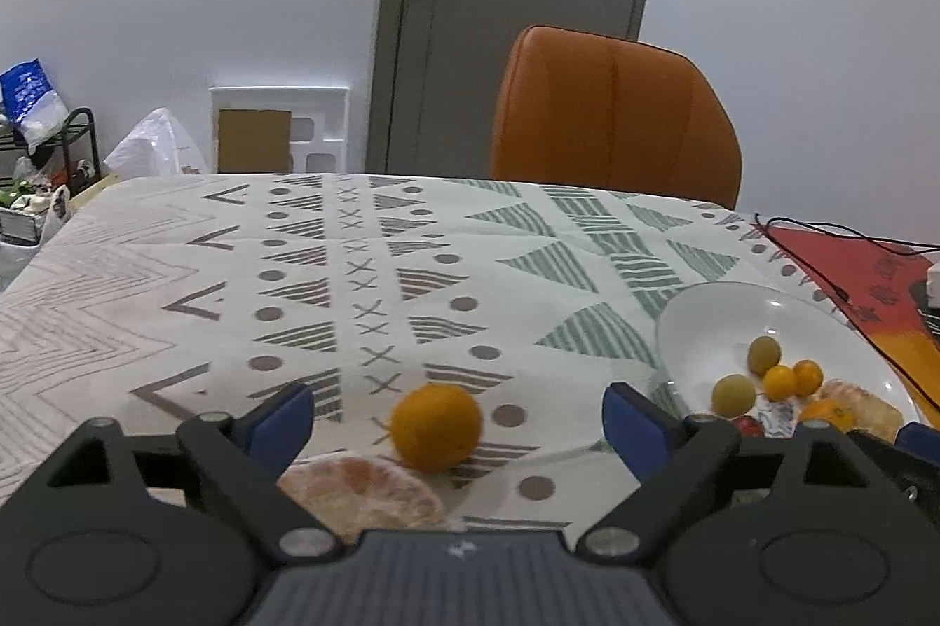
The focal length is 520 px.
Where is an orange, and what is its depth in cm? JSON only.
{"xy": [437, 423], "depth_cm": 22.3}
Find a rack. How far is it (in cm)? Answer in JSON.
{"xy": [78, 126], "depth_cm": 143.1}
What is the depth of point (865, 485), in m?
0.064
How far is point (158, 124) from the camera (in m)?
1.377
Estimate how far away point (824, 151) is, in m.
0.931
